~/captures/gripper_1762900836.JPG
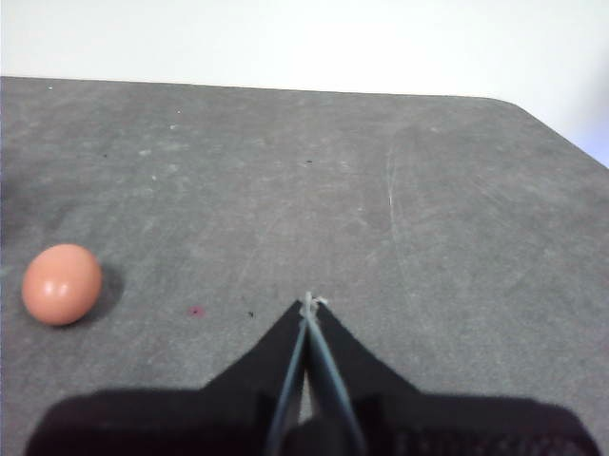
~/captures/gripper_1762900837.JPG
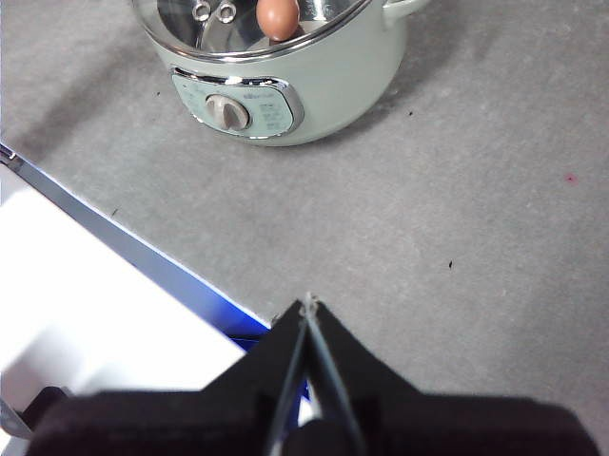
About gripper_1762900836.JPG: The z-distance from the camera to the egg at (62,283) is 10.1 inches.
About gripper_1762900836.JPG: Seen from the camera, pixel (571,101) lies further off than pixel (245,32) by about 4.2 inches.
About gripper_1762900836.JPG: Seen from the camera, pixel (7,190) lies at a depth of 15.7 inches.
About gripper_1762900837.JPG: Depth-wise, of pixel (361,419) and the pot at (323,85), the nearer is pixel (361,419).
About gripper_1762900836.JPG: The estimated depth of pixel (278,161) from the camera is 19.4 inches.
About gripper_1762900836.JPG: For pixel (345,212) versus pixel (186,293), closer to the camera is pixel (186,293).
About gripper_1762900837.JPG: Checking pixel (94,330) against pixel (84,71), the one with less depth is pixel (94,330).
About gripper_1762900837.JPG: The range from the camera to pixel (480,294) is 14.0 inches.
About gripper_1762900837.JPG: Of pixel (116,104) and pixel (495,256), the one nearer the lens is pixel (495,256).
